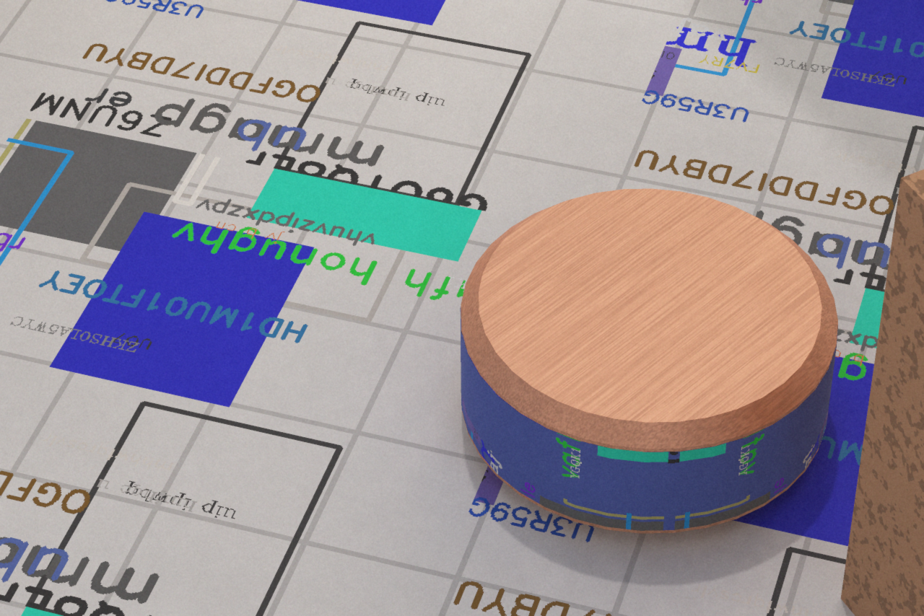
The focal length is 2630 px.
From where the picture was taken, the point at <339, 153> is about 68.4 centimetres away.
Between the point at <595, 362> and the point at <909, 155>, the distance is 14.6 centimetres.
Of the two, the point at <909, 155> and the point at <595, 362>, the one nearest the camera is the point at <595, 362>.
Of the point at <887, 445> and the point at <681, 135>, the camera is farther from the point at <681, 135>.
